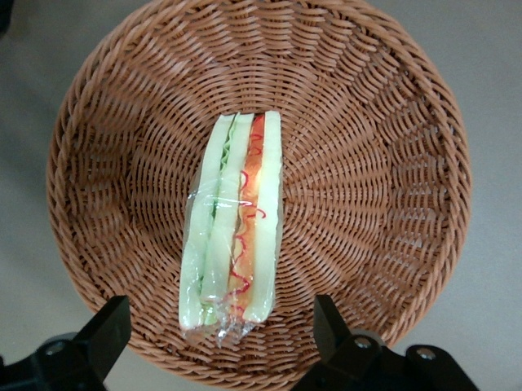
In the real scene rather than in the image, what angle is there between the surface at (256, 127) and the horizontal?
44 degrees
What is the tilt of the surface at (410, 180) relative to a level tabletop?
61 degrees
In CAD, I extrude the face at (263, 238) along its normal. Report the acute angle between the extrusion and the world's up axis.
45 degrees
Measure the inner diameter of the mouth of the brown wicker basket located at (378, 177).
27 cm
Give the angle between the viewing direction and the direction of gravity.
9 degrees
